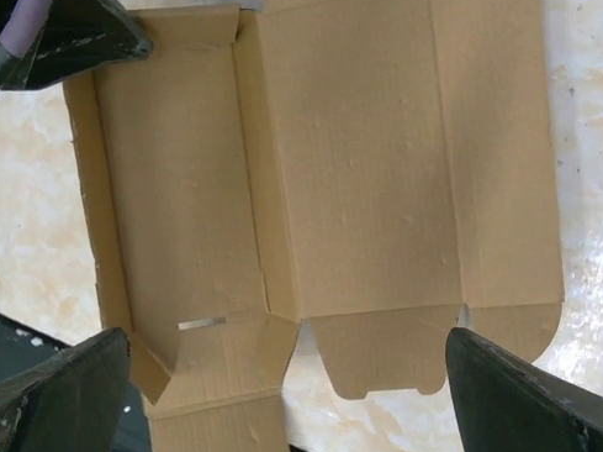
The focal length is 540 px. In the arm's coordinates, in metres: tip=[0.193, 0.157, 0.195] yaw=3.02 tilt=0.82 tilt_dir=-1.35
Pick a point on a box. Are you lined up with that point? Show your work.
Box: pixel (317, 159)
Spot straight below the gripper: (388, 269)
Offset right in the picture ≈ -0.040 m
Offset up in the picture ≈ 0.060 m
Picture right, in the arm's axes = (cos(yaw), sin(yaw)) = (cos(3.02), sin(3.02)) = (-0.993, 0.121)
Picture up, in the arm's axes = (-sin(yaw), cos(yaw)) = (-0.121, -0.993)
Move = offset right × picture right + offset up × picture up = -0.040 × (-0.993, 0.121) + 0.060 × (-0.121, -0.993) = (0.032, -0.064) m
Target = tip + move = (0.193, 0.157) + (0.032, -0.064) = (0.225, 0.093) m
Distance to move = √(0.032² + (-0.064)²) = 0.072 m
Lined up (within 0.02 m)? 0.072 ≥ 0.02, so no
